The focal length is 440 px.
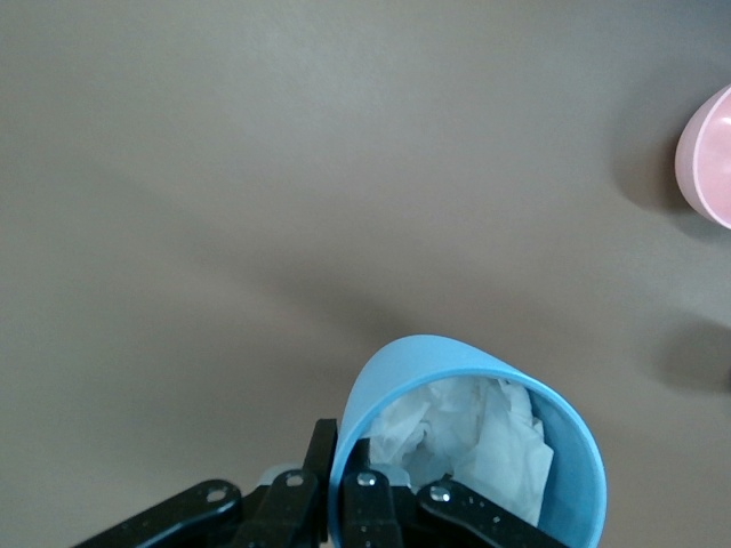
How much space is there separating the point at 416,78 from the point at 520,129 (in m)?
0.104

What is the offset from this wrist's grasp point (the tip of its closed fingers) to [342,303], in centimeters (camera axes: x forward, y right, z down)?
(26.5, -1.6, -3.9)

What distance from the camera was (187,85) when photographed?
37.7cm

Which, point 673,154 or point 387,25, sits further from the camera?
point 673,154

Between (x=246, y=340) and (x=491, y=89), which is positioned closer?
(x=491, y=89)

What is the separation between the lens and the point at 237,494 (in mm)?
110

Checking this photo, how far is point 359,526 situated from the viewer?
0.303 feet

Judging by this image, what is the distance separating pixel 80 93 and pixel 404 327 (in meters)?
0.355

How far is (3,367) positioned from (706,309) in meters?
0.702

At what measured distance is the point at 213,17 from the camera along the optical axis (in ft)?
1.200

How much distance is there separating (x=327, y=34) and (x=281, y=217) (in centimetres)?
16.1

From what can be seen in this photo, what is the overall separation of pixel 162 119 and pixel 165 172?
4.6 cm

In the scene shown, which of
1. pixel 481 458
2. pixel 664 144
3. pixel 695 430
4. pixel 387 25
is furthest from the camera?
pixel 695 430

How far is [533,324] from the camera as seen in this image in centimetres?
44.1

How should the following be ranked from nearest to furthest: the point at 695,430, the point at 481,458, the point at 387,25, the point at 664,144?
the point at 481,458 → the point at 387,25 → the point at 664,144 → the point at 695,430

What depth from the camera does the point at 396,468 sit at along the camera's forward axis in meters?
0.149

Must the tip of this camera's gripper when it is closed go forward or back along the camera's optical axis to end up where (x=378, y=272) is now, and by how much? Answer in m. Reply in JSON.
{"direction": "forward", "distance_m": 0.258}

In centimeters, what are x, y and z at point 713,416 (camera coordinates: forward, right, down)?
(47.4, 37.2, 14.8)

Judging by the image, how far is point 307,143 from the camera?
1.288ft

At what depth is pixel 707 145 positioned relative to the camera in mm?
387

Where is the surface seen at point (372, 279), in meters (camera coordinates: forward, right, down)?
(0.424, 0.004, 0.000)

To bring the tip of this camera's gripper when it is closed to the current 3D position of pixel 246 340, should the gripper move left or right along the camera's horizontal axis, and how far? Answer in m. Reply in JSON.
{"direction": "left", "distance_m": 0.110}

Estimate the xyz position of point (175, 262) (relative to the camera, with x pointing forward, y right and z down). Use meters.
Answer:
(0.413, -0.182, -0.016)

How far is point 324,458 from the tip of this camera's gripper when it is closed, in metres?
0.032

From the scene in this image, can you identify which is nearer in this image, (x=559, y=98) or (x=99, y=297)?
(x=559, y=98)

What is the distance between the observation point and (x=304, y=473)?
12.1 centimetres

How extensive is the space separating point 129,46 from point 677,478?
2.302ft
